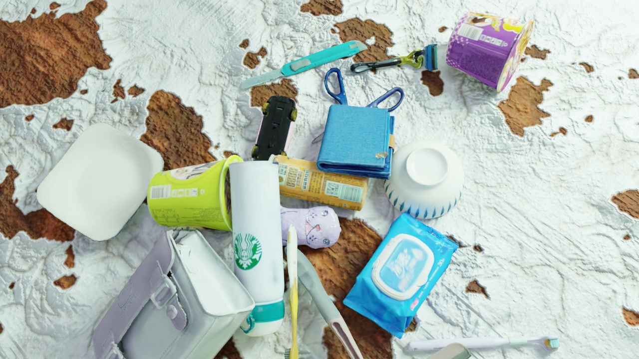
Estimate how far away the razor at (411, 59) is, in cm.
75.3
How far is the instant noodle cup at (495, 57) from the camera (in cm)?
70.4
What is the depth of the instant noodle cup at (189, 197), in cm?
66.0
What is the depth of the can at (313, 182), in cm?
66.5
